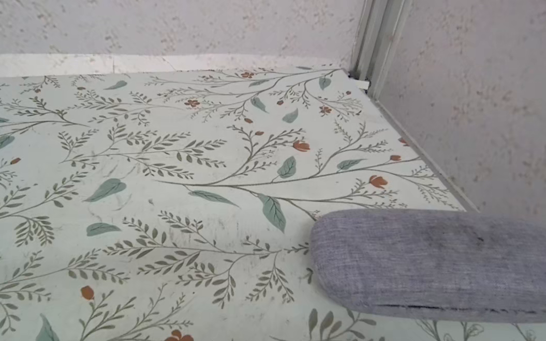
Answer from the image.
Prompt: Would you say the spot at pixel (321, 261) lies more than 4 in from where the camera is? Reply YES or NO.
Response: YES

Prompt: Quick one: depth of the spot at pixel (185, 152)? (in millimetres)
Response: 308 mm

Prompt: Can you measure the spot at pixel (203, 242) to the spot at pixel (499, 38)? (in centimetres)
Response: 31.5 cm

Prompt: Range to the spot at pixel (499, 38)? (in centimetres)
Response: 34.6 cm

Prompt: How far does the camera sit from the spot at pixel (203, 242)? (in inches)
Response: 9.2 in

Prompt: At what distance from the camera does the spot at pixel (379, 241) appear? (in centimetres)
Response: 20.6 cm

